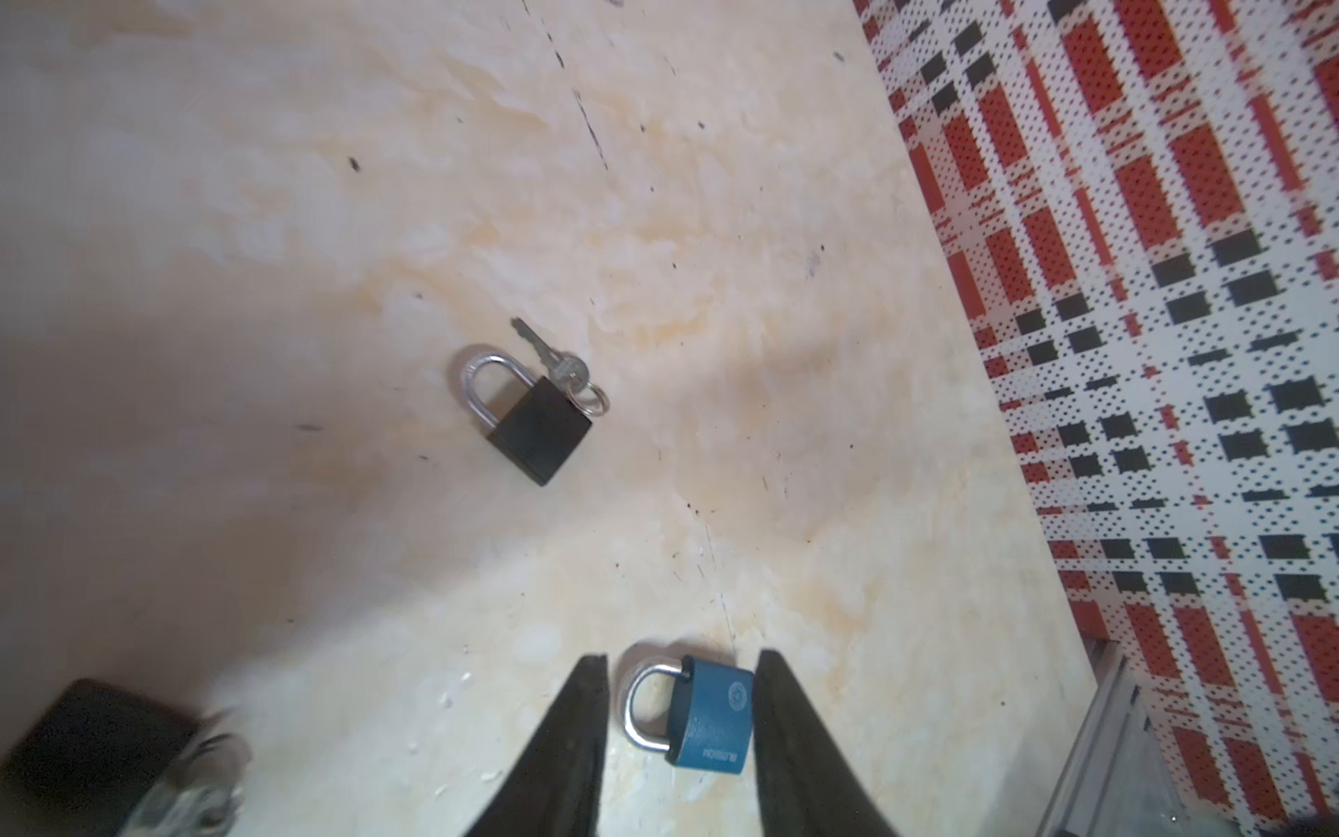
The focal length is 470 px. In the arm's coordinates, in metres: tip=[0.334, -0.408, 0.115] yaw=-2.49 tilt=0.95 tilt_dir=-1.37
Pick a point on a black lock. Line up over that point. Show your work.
Black lock: pixel (537, 434)
Where the gripper would land: (530, 647)
Error right in the picture: about -0.009 m
Error up in the picture: about 0.072 m
Picture right, in the arm's axes = (cos(yaw), sin(yaw)) = (cos(-2.49), sin(-2.49)) = (-0.795, -0.606)
Picture up, in the arm's axes = (-sin(yaw), cos(yaw)) = (0.606, -0.795)
Move = error right * picture right + error up * picture up = -0.009 * (-0.795, -0.606) + 0.072 * (0.606, -0.795) = (0.051, -0.052) m
Target = tip + move = (0.334, -0.408) + (0.051, -0.052) = (0.385, -0.460) m
Distance to move = sqrt(0.051^2 + (-0.052)^2) = 0.073 m
Lined up already (within 0.02 m)? 0.073 >= 0.02, so no
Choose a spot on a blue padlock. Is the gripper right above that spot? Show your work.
Blue padlock: pixel (708, 730)
Where the gripper would land: (530, 647)
Error right in the picture: about 0.072 m
Error up in the picture: about -0.031 m
Picture right, in the arm's axes = (cos(yaw), sin(yaw)) = (cos(-2.49), sin(-2.49)) = (-0.795, -0.606)
Picture up, in the arm's axes = (-sin(yaw), cos(yaw)) = (0.606, -0.795)
Move = error right * picture right + error up * picture up = 0.072 * (-0.795, -0.606) + (-0.031) * (0.606, -0.795) = (-0.076, -0.019) m
Target = tip + move = (0.334, -0.408) + (-0.076, -0.019) = (0.258, -0.427) m
Distance to move = sqrt((-0.076)^2 + (-0.019)^2) = 0.078 m
Lined up (within 0.02 m)? 0.078 >= 0.02, so no
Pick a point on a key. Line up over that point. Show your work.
Key: pixel (569, 373)
Where the gripper would land: (530, 647)
Error right in the picture: about 0.003 m
Error up in the picture: about 0.102 m
Picture right, in the arm's axes = (cos(yaw), sin(yaw)) = (cos(-2.49), sin(-2.49)) = (-0.795, -0.606)
Picture up, in the arm's axes = (-sin(yaw), cos(yaw)) = (0.606, -0.795)
Move = error right * picture right + error up * picture up = 0.003 * (-0.795, -0.606) + 0.102 * (0.606, -0.795) = (0.059, -0.083) m
Target = tip + move = (0.334, -0.408) + (0.059, -0.083) = (0.393, -0.491) m
Distance to move = sqrt(0.059^2 + (-0.083)^2) = 0.102 m
Lined up already (within 0.02 m)? 0.102 >= 0.02, so no
